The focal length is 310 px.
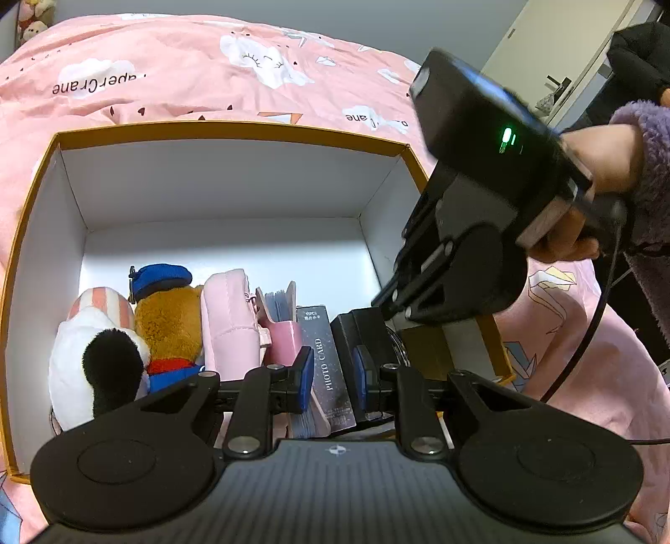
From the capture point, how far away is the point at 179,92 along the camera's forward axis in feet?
1.072

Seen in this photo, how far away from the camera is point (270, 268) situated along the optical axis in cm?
25.6

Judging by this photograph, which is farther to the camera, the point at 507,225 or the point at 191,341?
the point at 191,341

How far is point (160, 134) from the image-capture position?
167 mm

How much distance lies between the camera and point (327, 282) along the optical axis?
26.9 centimetres

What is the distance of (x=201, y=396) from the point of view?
7.7cm

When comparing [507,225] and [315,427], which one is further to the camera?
[315,427]

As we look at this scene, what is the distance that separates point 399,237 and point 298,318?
11.8 cm

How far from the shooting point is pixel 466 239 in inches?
5.12

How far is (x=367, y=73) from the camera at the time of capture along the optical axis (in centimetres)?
70.1

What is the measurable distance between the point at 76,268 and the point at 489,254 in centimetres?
27.6

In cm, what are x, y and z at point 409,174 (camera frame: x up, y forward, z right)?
(8.5, 24.4, 6.0)

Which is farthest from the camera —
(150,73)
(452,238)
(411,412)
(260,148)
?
(150,73)

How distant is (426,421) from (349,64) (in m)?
0.871

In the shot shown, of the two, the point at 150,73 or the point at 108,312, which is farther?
the point at 150,73

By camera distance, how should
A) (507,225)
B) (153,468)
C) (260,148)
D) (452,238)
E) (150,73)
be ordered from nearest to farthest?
1. (153,468)
2. (507,225)
3. (452,238)
4. (260,148)
5. (150,73)

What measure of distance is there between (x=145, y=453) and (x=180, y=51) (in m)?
0.603

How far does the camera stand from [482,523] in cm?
3.5

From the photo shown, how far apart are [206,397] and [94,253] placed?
8.59 inches

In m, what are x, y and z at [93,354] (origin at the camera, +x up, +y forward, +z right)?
(-0.037, 0.110, -0.116)

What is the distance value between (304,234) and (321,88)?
41.0 cm

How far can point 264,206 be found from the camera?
27.0 cm

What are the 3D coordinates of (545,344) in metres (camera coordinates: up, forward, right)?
(-0.065, 0.243, 0.199)
